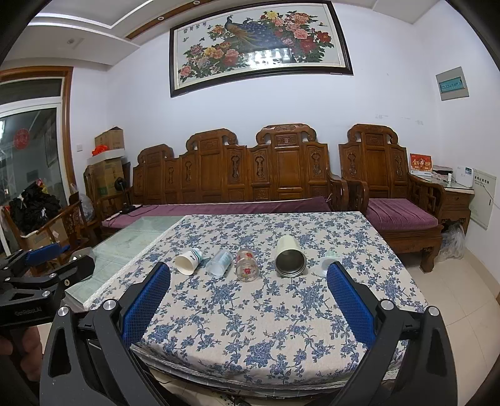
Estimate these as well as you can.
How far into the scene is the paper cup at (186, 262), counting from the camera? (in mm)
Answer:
The paper cup at (186, 262) sits about 556 mm away.
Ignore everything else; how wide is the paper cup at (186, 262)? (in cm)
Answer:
6 cm or so.
